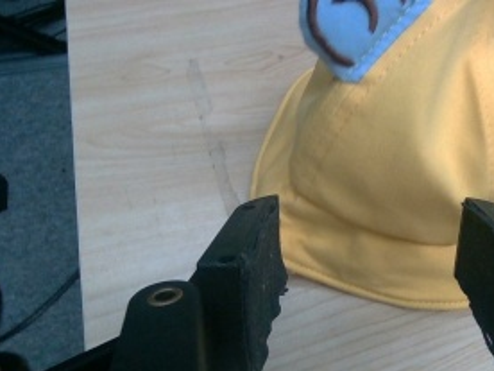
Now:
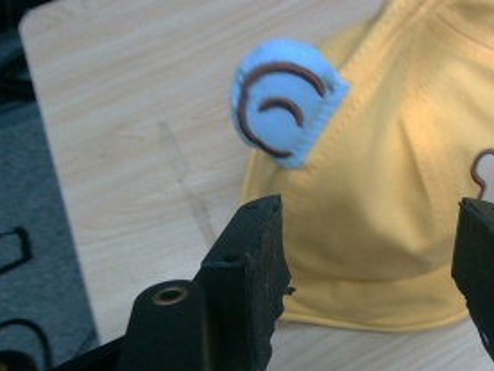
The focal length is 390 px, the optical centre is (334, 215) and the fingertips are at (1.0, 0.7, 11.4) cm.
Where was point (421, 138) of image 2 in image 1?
[488, 81]
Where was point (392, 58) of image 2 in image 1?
out of view
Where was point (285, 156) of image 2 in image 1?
[346, 64]
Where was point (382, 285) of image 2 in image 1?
[406, 248]
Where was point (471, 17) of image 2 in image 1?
out of view
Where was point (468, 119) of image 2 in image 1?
out of view
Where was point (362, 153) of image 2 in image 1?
[430, 75]
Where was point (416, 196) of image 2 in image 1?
[472, 142]
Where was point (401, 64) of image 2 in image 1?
[480, 2]
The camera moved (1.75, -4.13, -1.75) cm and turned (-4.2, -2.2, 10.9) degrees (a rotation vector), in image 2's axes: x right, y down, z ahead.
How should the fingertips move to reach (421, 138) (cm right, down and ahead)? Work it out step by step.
Match in image 1: (488, 81)
Lens distortion: small
With the camera's turn undone = (488, 81) rotated by (4.2, 2.2, -10.9) degrees = (478, 16)
Disparity in y = 16 - 138 = -122 px
Pixels from centre = 16 - 215 = -199 px
Depth = (focal length * move down - pixels from centre * move ahead) / disparity = (390 * (-4.13) - (-199) * (-1.75)) / (-122) = (-1610.7 - 348.25) / (-122) = -1958.95 / (-122) = 16.1 cm
Right of the camera = (x - centre x) * depth / focal length = (421 - 334) * 16.1 / 390 = 3.6 cm
Down from the camera = (y - centre y) * depth / focal length = (138 - 215) * 16.1 / 390 = -3.2 cm
From the fingertips = (right, down, depth) - fingertips = (3.6, -3.2, 16.1) - (1.0, 0.7, 11.4) = (2.6, -3.9, 4.7) cm
Between the fingers? no
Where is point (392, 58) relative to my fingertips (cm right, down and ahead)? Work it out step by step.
Match in image 1: out of view, so can't triangulate
Depth: about 15.0 cm
Right of the camera = (x - centre x) * depth / focal length = (392 - 334) * 15.0 / 390 = 2.2 cm
Down from the camera = (y - centre y) * depth / focal length = (58 - 215) * 15.0 / 390 = -6.0 cm
From the fingertips = (right, down, depth) - fingertips = (2.2, -6.0, 15.0) - (1.0, 0.7, 11.4) = (1.2, -6.7, 3.6) cm
Between the fingers? no
